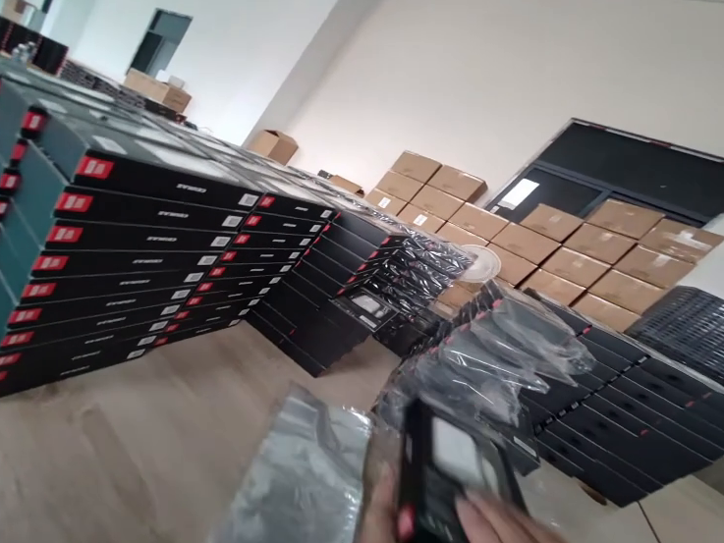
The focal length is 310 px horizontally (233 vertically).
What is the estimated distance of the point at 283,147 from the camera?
2.80 metres

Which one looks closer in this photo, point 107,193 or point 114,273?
point 107,193

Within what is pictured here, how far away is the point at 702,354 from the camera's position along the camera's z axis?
2.22 metres

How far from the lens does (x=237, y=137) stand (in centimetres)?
310.1

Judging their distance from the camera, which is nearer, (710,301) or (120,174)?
(120,174)

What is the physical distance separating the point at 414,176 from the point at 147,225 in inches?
91.68

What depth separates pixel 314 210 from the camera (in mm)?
428

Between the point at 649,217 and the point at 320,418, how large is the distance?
2400 millimetres

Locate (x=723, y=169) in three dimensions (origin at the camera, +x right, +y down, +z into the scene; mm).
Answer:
(2402, -926, 2215)

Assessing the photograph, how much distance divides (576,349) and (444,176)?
215.9 centimetres

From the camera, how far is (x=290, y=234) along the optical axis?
42.6 centimetres

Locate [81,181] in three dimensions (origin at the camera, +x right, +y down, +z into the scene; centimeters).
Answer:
(-17.7, -7.5, 17.3)

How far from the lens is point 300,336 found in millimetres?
566

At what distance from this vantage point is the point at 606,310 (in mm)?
2140

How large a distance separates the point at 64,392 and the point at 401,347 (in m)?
0.62

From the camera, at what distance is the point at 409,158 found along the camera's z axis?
89.99 inches

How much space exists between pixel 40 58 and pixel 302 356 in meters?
3.06

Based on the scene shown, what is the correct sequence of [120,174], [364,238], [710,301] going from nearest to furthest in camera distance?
[120,174] → [364,238] → [710,301]

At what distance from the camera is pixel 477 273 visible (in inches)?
79.92

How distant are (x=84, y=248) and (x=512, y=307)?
46.2 centimetres

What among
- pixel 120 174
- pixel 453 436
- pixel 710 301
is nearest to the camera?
pixel 120 174

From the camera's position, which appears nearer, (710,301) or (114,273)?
(114,273)

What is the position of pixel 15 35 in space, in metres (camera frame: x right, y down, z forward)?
(-1.986, -1.786, 1.368)
